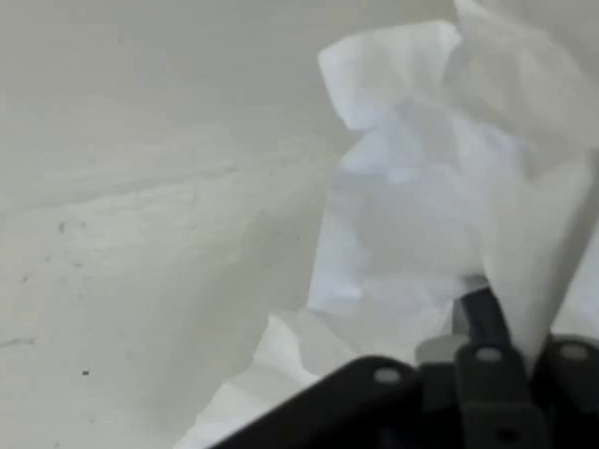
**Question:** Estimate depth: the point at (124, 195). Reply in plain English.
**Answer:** Relative to the camera, the point at (124, 195) sits at a depth of 7.8 inches.

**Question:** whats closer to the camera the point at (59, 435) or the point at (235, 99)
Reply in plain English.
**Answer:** Of the point at (59, 435) and the point at (235, 99), the shallower in depth is the point at (235, 99).

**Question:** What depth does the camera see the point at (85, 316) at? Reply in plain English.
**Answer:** The z-distance from the camera to the point at (85, 316) is 8.3 inches.

